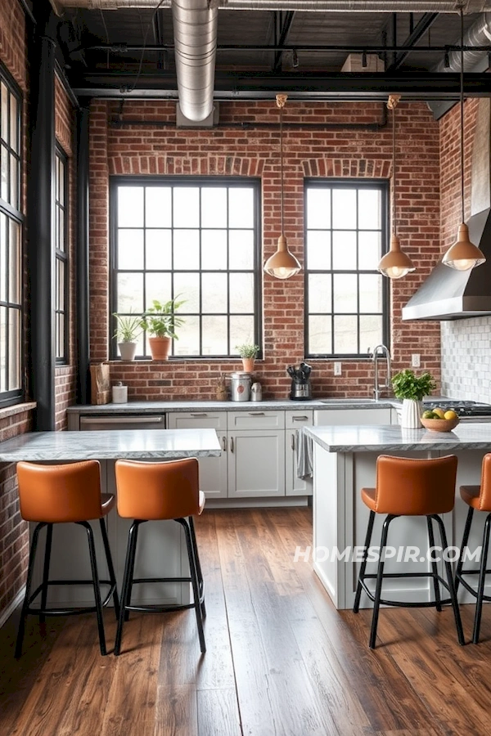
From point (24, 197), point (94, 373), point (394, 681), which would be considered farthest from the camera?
point (94, 373)

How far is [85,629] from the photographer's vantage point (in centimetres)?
354

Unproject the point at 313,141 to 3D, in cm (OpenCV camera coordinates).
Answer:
(68, -226, 662)

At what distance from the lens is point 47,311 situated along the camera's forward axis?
4.44 m

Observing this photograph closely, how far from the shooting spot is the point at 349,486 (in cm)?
375

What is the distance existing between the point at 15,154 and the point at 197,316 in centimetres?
282

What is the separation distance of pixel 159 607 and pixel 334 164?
474cm

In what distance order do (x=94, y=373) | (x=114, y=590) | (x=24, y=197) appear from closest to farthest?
(x=114, y=590), (x=24, y=197), (x=94, y=373)

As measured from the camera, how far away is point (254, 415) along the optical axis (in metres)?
5.98

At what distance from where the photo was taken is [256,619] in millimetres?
3602

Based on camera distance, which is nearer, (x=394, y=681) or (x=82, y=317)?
(x=394, y=681)

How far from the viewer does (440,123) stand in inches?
263

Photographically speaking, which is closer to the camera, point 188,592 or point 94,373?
point 188,592

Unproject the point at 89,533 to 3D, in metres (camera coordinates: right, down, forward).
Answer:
(-0.77, 0.82, 3.26)

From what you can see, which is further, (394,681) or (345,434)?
(345,434)

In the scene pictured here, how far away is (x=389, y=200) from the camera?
6.81 m

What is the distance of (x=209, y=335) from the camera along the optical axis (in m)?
6.71

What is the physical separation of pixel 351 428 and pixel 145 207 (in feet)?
11.5

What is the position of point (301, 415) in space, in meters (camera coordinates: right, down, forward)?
(0.51, 0.44, 6.02)

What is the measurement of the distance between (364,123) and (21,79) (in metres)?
3.61

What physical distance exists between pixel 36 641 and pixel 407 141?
5.67 m

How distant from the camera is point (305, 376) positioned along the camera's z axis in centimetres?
643

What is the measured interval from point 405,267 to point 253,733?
3.00 m
